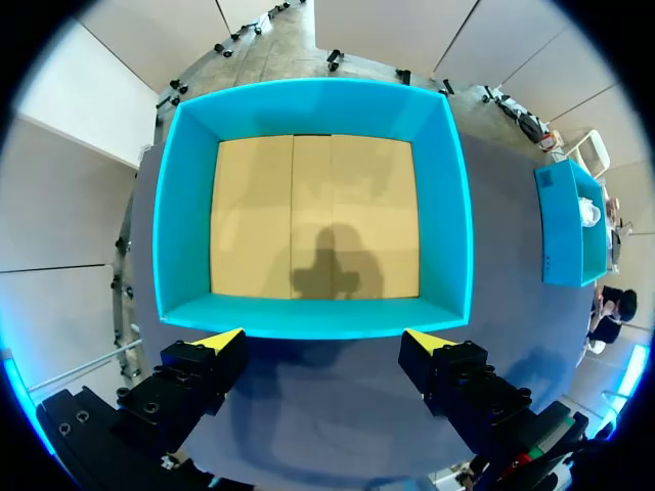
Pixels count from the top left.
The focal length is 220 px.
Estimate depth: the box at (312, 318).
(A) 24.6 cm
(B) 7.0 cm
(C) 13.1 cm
A
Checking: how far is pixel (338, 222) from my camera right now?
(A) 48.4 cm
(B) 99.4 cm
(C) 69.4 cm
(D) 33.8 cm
D
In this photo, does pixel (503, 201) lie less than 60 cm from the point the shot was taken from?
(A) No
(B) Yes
B
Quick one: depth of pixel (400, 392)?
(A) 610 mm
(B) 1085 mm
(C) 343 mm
C
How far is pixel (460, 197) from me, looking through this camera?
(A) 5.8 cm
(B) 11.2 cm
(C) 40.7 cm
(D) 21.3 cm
D
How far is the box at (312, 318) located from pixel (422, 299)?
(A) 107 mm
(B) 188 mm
B
